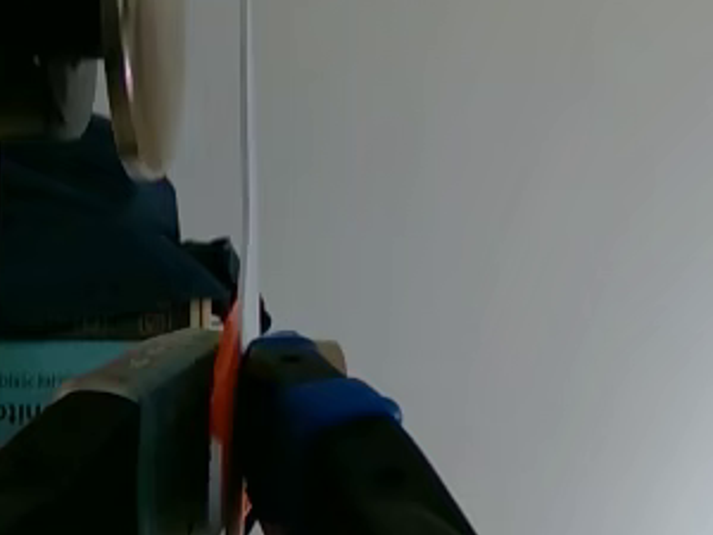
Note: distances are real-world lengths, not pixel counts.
the spot at pixel column 526, row 441 → the spot at pixel column 364, row 291 length: 32.6 cm
estimated 3D distance, the spot at pixel column 526, row 72 to the spot at pixel column 507, row 431: 48.7 cm
measured distance the spot at pixel column 431, row 253 to the spot at pixel column 512, row 464: 35.6 cm
the spot at pixel column 512, row 464 distance from lens: 127.6 cm
depth at the spot at pixel column 364, row 291: 113.2 cm
nearer of the spot at pixel column 507, row 431 and the spot at pixel column 526, row 72: the spot at pixel column 526, row 72
